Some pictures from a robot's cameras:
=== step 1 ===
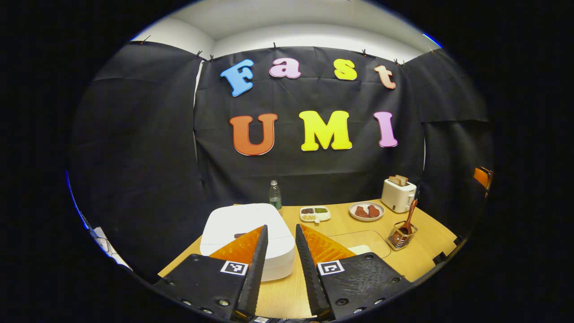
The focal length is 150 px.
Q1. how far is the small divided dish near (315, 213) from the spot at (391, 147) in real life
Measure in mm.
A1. 760 millimeters

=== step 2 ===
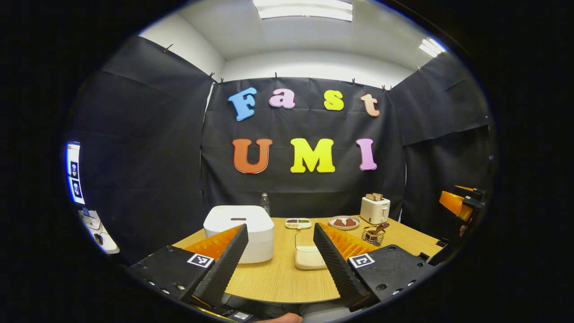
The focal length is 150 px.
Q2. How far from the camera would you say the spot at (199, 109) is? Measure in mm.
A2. 951 millimeters

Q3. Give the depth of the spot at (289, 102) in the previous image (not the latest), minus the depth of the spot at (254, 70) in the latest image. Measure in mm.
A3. -390 millimeters

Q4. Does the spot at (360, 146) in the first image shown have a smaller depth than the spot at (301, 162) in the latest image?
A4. yep

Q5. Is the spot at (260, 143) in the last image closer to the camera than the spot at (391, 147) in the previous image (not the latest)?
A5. nope

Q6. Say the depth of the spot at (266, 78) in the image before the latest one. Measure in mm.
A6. 843 millimeters

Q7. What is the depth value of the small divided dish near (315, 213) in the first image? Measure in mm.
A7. 715 millimeters

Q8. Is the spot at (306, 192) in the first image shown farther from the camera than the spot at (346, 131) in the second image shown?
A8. nope

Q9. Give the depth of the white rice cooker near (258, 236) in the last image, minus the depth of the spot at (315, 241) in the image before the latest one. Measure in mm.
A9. 274 millimeters

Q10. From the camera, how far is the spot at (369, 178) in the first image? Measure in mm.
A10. 891 millimeters

